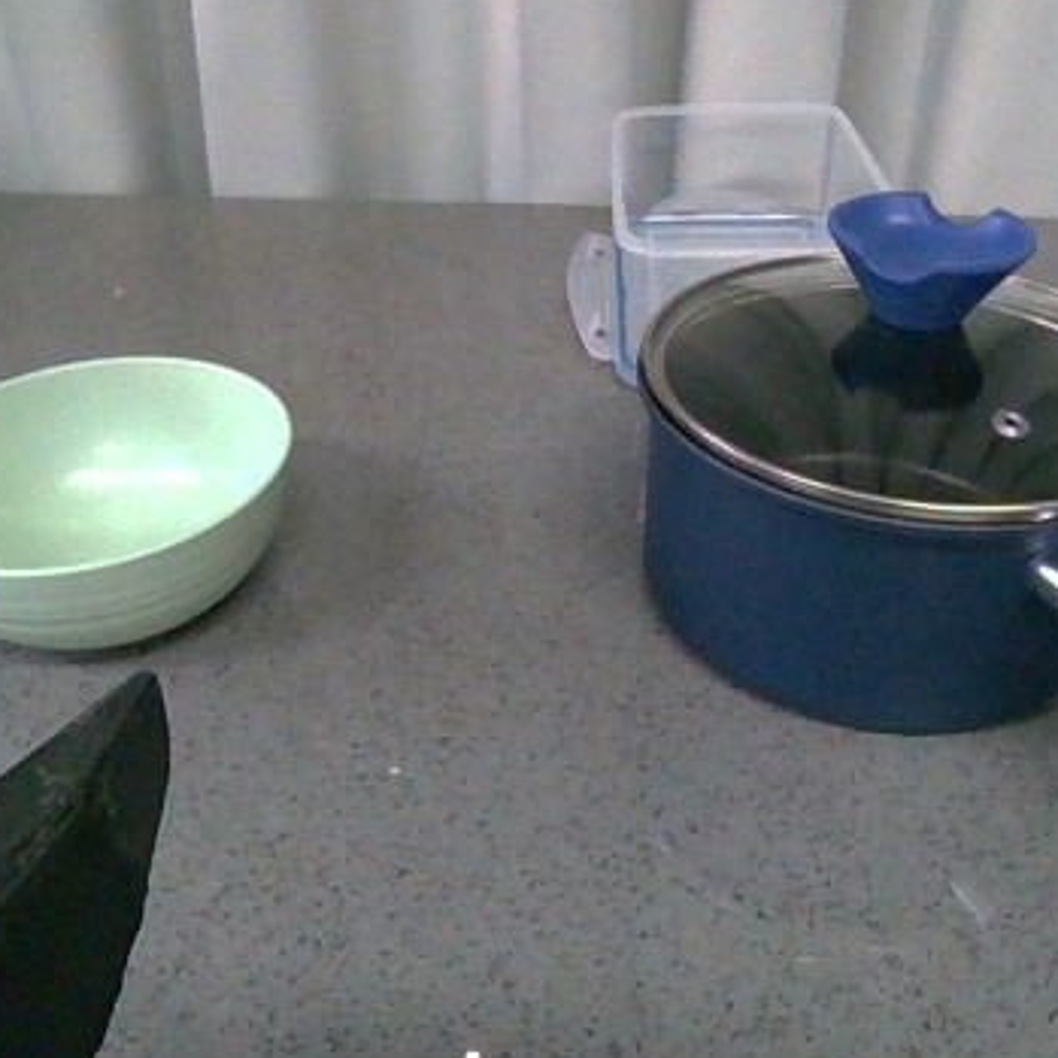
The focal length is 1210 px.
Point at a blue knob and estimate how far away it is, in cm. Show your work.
Location: (926, 268)
Opposite edges: (847, 260), (1026, 260)
Span in the image = 1026 - 847 = 179 px
Actual span ≈ 5.1 cm
Distance from the camera = focal length * actual span / span in the image = 1210 * 5.1 / 179 = 34.5 cm
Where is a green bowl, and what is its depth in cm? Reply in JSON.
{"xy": [77, 504], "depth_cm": 45.7}
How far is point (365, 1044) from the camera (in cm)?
28.6
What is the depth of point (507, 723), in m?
0.379
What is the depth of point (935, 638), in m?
0.347
